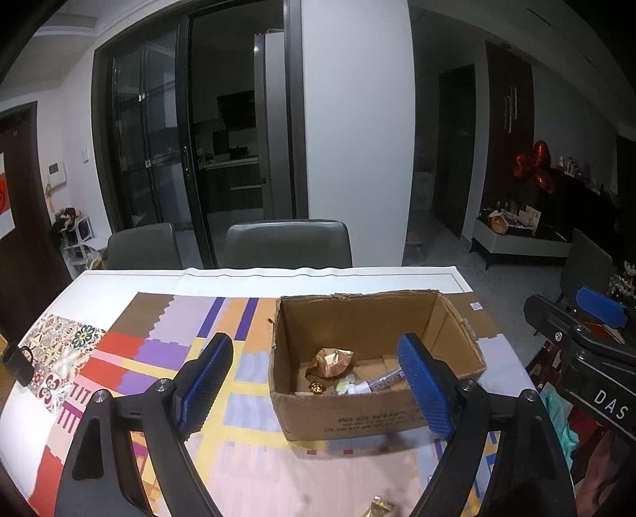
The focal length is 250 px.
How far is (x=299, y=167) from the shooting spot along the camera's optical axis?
1225mm

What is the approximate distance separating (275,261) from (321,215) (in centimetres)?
74.6

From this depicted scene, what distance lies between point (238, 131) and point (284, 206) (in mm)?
2431

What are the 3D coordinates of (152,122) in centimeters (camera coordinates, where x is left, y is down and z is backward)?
(107.0, -97.5, -112.5)

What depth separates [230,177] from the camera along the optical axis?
3.07 m

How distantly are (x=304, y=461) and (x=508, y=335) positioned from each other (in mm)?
1691

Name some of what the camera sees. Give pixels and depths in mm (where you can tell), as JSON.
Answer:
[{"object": "tablecloth", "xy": [159, 358], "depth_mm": 395}, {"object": "gold wrapper", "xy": [332, 362], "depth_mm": 331}, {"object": "gold-wrapped snack", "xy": [380, 508]}, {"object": "open cardboard box", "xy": [378, 414], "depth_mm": 225}]

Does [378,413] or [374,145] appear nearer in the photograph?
[378,413]

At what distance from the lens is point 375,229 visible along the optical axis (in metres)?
1.40

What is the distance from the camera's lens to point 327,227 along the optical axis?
26.80 inches

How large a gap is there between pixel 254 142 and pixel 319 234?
10.008 ft

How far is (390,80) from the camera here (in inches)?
36.95

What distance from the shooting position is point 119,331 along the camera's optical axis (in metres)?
0.45

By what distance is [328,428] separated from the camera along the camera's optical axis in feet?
0.80

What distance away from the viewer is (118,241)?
0.73 meters

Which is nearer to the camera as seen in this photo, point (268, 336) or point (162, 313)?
point (268, 336)

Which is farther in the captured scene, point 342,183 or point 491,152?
point 491,152

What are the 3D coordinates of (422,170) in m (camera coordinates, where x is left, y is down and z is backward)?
(-1.530, -1.425, -3.051)
